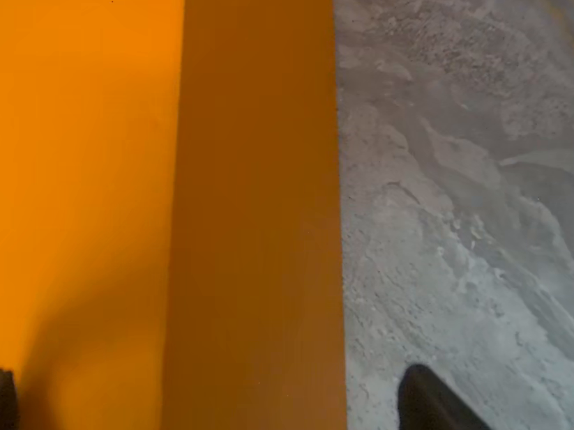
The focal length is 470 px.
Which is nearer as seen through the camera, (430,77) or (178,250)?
(178,250)

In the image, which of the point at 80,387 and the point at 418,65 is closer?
the point at 80,387

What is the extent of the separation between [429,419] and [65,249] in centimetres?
7.6

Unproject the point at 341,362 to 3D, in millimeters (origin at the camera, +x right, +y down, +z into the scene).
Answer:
(18, 49, 190)

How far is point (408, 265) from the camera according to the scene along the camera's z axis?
190mm

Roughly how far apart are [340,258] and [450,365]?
4.9cm

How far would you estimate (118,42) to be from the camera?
3.70 inches

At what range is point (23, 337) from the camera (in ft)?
0.313

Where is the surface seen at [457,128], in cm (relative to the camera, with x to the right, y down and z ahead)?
(6.3, -3.2, 18.6)

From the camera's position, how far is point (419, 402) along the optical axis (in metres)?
0.102

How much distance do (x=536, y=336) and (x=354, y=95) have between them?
0.330 ft

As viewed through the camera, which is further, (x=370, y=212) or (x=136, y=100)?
(x=370, y=212)

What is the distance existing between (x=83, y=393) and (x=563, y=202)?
0.157 metres

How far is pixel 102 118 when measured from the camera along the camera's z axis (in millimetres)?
94

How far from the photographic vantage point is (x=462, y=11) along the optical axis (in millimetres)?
188

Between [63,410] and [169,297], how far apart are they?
0.095ft

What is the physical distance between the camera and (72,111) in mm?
98

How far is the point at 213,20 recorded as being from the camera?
101 millimetres

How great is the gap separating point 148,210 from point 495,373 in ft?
0.450

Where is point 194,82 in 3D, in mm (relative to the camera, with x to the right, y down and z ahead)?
(-19, -26, 93)

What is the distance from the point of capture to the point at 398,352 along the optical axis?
7.44 inches
